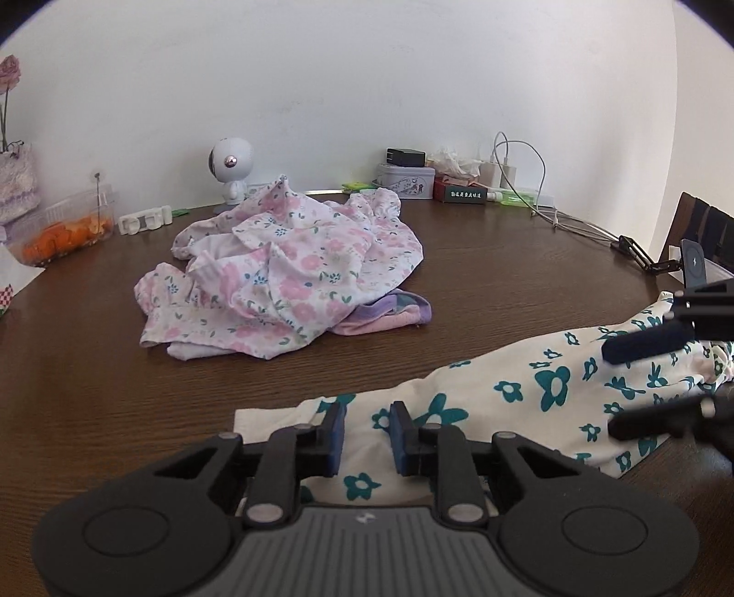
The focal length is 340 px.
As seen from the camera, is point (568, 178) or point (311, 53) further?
point (568, 178)

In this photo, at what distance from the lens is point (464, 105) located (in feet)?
1.989

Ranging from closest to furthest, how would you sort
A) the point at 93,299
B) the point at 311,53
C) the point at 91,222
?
the point at 93,299, the point at 91,222, the point at 311,53

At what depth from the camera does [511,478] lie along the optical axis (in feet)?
0.237

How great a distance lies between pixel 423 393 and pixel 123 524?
0.140 meters

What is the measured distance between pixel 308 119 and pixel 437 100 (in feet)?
0.908

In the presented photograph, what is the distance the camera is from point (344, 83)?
534mm

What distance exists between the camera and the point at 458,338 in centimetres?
25.6

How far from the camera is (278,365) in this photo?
22.2cm

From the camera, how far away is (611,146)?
72.7 centimetres

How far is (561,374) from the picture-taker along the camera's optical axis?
0.165m

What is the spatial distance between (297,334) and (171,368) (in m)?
0.096

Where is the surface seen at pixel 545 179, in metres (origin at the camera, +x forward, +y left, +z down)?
(0.752, -0.474, -0.404)

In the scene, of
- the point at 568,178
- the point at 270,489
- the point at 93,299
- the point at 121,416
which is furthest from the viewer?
the point at 568,178

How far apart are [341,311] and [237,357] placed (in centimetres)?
8.0

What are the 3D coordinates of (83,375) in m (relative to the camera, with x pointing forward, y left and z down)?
(0.196, 0.219, 0.033)

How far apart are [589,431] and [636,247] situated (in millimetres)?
554

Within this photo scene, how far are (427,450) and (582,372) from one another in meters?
0.126

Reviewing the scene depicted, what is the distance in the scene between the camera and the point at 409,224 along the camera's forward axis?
1.604ft

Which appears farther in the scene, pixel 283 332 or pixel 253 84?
pixel 253 84

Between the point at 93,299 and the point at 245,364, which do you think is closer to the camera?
the point at 245,364

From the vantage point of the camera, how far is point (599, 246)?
1.679ft

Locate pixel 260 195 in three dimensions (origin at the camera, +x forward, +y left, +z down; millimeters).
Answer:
(328, 111, -144)
